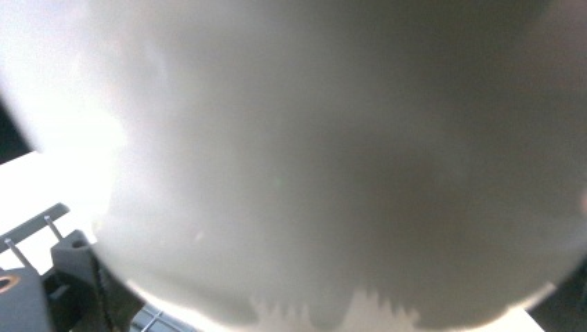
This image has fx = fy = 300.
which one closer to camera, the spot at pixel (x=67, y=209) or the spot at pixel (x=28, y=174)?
the spot at pixel (x=67, y=209)

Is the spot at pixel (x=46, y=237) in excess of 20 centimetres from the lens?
yes

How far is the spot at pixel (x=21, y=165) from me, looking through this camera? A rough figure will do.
about 40 centimetres

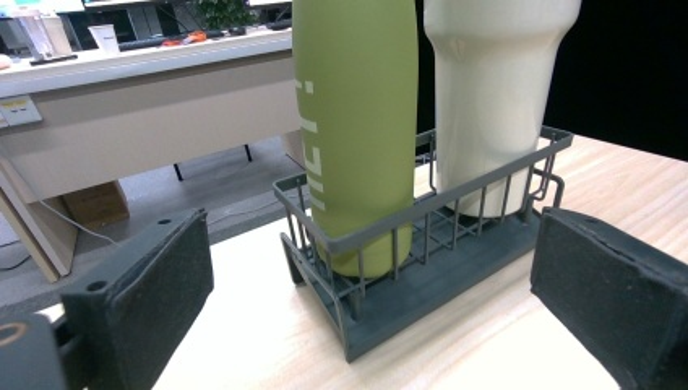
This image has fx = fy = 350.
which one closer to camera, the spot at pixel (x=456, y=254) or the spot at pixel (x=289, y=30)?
the spot at pixel (x=456, y=254)

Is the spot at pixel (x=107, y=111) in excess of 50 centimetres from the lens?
yes

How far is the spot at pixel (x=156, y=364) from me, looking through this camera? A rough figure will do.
about 7 centimetres

